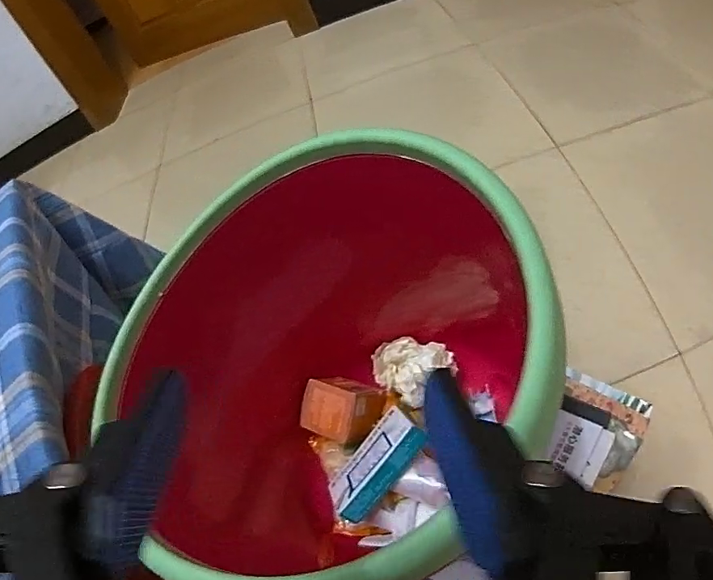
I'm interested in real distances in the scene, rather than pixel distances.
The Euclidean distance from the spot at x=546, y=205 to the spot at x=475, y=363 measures 0.570m.
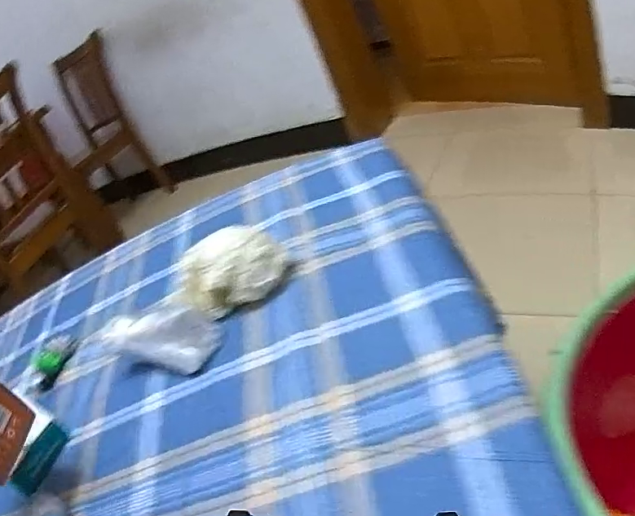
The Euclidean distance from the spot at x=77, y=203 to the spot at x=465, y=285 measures 1.625m.
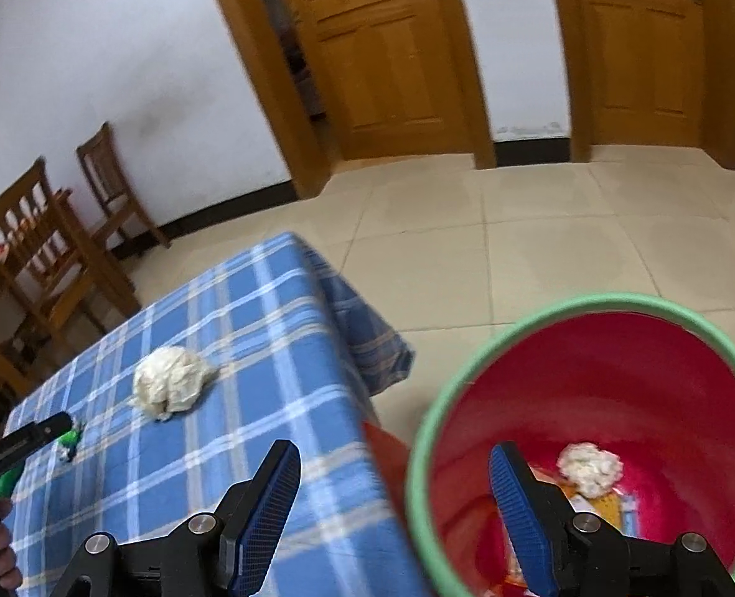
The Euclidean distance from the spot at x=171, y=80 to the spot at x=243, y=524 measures 2.101m.
